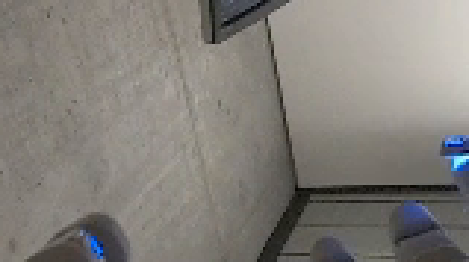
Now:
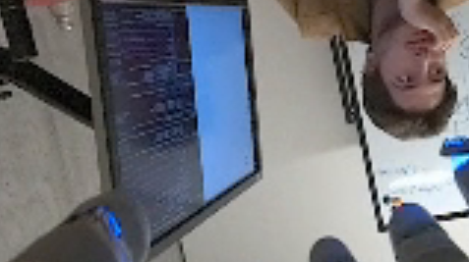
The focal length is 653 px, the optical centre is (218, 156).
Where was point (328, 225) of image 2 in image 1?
[427, 18]
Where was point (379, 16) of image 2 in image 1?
out of view
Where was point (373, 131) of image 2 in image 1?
out of view
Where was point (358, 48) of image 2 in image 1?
out of view
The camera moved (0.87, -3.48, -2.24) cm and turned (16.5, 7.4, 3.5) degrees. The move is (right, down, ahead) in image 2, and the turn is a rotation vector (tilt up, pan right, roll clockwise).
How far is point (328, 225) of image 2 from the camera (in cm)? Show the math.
In image 1: (427, 18)
Lens distortion: small, but non-square pixels can throw off triangulation
Depth ≈ 252.4 cm
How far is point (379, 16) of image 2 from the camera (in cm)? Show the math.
In image 1: out of view, so can't triangulate
Depth ≈ 145.9 cm
